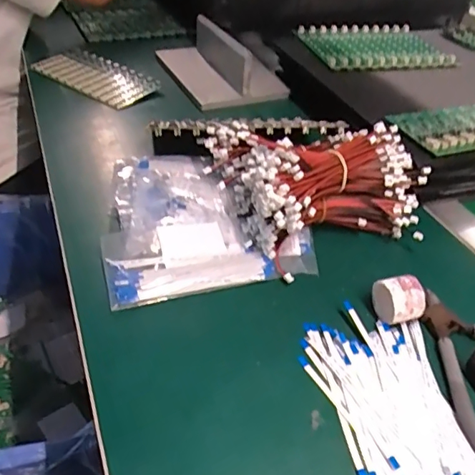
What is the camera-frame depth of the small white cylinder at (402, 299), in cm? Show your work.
Opposite edges: (371, 299), (425, 299)
True span across the view ≈ 4.1 cm
Span in the image = 425 - 371 = 54 px
Focal length ≈ 490 px
Distance = focal length * true span / span in the image = 490 * 4.1 / 54 = 37.2 cm
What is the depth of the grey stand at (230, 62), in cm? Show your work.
Opposite edges: (197, 15), (276, 100)
True span across the view ≈ 16.8 cm
Span in the image = sqrt((276 - 197)^2 + (100 - 15)^2) = 116 px
Distance = focal length * true span / span in the image = 490 * 16.8 / 116 = 71.0 cm
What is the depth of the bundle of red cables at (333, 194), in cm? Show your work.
Opposite edges: (207, 170), (430, 173)
True span across the view ≈ 20.6 cm
Span in the image = sqrt((430 - 207)^2 + (173 - 170)^2) = 223 px
Distance = focal length * true span / span in the image = 490 * 20.6 / 223 = 45.3 cm
